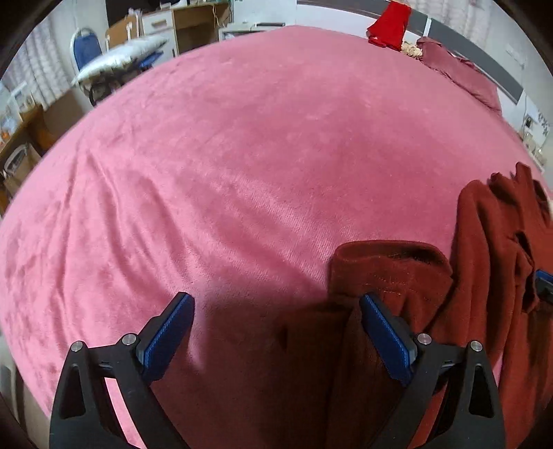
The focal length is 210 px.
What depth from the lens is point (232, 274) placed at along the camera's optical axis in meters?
0.129

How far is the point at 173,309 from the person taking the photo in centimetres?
8.9

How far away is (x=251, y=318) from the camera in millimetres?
119

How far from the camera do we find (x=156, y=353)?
0.205 ft

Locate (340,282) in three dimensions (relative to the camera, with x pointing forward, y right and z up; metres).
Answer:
(0.120, 0.038, -0.027)

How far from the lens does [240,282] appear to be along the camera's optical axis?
12.7 centimetres

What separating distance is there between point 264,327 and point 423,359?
88 millimetres

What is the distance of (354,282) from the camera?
0.117 m

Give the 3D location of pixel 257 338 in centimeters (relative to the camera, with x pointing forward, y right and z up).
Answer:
(11.4, -1.0, -6.0)

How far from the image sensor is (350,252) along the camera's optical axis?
0.125 meters

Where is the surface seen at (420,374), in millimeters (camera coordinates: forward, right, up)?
(44, 44, -42)

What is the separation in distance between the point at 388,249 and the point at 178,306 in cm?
12.4

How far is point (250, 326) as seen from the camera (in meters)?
0.117

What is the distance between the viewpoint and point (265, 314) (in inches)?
4.70
